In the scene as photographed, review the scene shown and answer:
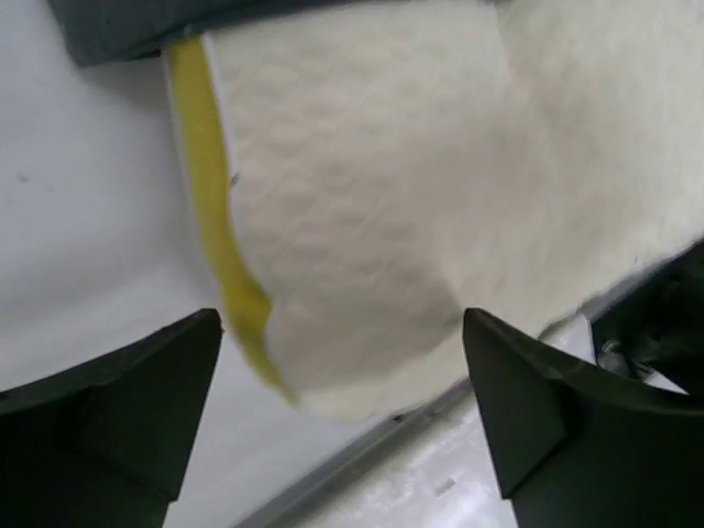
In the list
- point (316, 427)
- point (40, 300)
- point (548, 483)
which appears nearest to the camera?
point (548, 483)

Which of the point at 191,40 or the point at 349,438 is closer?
the point at 191,40

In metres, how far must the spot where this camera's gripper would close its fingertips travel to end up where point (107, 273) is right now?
0.11

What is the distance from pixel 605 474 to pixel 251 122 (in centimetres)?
11.2

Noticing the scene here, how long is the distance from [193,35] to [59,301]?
13.2 centimetres

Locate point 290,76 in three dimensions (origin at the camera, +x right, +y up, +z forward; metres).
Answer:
(-0.018, 0.055, 0.124)

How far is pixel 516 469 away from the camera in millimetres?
102

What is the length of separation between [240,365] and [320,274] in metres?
0.12

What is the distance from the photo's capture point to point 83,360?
0.19 m

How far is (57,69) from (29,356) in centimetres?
11.8

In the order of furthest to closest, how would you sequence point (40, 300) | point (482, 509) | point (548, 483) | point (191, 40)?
point (482, 509) → point (40, 300) → point (191, 40) → point (548, 483)

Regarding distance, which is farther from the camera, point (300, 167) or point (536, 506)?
point (300, 167)

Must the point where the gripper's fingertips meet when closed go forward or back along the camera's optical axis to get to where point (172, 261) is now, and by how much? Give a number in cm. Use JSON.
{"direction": "forward", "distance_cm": 5.0}

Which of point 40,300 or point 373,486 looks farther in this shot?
point 373,486

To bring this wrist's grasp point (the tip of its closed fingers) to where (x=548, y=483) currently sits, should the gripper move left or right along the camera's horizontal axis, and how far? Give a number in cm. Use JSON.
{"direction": "right", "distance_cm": 4.4}

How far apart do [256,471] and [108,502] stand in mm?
178

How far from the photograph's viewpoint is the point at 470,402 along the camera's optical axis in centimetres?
31.7

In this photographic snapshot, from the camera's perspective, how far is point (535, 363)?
0.302ft

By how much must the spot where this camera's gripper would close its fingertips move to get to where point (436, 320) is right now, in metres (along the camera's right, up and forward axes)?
(0.035, -0.002, 0.006)

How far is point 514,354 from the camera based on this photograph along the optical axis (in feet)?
0.33

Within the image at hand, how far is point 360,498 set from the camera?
28.9cm

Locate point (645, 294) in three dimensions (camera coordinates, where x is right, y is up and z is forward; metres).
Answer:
(0.262, -0.023, 0.386)

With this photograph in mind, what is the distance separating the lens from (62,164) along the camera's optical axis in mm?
171

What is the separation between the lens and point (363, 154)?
13.4 cm

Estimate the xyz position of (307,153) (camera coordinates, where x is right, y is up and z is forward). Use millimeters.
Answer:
(-14, 34, 127)

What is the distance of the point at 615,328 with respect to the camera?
383 mm

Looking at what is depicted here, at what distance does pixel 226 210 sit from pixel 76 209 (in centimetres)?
9.8
